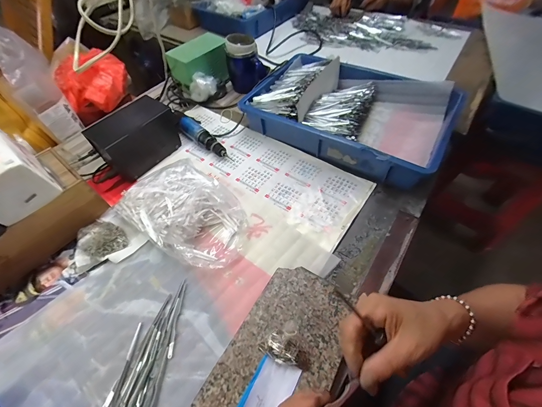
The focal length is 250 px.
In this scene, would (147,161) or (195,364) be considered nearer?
(195,364)

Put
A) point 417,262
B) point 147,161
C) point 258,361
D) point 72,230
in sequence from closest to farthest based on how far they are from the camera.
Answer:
1. point 258,361
2. point 72,230
3. point 147,161
4. point 417,262

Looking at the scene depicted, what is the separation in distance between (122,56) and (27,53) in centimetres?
72.3

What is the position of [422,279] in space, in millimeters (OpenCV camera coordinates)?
(719, 361, 1184)

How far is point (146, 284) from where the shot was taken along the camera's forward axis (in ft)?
1.378

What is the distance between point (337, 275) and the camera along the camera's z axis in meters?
0.407

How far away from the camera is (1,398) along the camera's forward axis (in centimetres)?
33.7

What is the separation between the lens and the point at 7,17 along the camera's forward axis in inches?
45.47

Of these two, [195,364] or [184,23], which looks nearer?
[195,364]

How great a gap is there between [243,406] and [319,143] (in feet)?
1.469

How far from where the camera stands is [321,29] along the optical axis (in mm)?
973

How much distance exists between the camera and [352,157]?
506mm

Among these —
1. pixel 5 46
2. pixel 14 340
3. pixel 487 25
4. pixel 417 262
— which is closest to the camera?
pixel 14 340

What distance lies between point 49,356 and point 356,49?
114.6 cm

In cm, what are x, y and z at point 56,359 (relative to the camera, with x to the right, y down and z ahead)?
(-30.9, 22.4, 36.0)

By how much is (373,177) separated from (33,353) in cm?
64.0

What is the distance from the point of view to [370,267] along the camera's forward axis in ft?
1.349

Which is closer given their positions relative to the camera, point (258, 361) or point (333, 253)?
point (258, 361)

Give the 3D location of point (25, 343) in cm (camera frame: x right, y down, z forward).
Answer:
(-36.8, 21.0, 37.4)

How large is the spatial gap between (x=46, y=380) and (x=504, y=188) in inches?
65.85

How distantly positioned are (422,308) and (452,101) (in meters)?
0.526

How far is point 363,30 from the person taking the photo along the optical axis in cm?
94.1

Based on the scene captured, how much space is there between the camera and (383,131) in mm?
601
